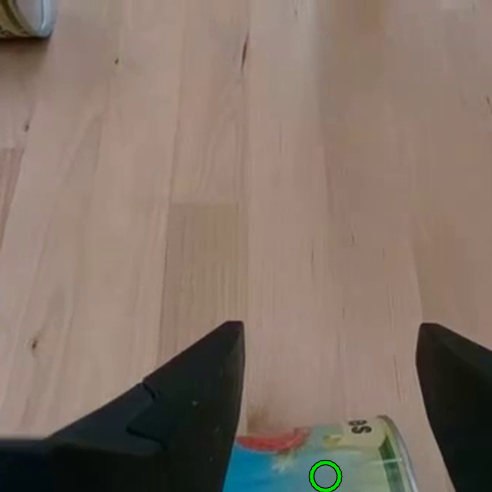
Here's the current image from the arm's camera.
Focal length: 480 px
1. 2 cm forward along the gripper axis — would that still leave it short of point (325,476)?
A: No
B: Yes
B
